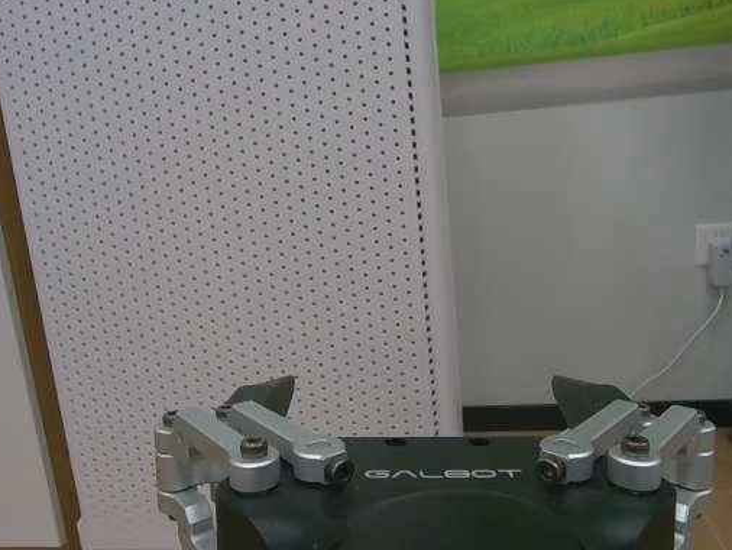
Is point x=327, y=119 out past 30 centimetres from the camera?
Answer:
Yes
How far does the appliance seen at x=204, y=220 lie from the point of view of this shot? Measure in cm.
Answer:
71.3 centimetres
How far is point x=676, y=165 from me, looking through this camera? Measure in cm.
Answer:
107.2 centimetres
what depth is point x=119, y=73 at
Measure in cm.
Answer:
69.0 centimetres
Has point x=91, y=201 got more than 200 centimetres of space between it and the camera?
Answer:
No
Which is farther away in this picture, point x=61, y=135 or point x=708, y=51?
Answer:
Point x=708, y=51
how far point x=676, y=165 from the appliance seen at x=204, y=220
Measure in cm.
Answer:
89.2 centimetres
How far off is point x=271, y=12 from whoever took this picture? Measure in cm.
Answer:
64.0 centimetres
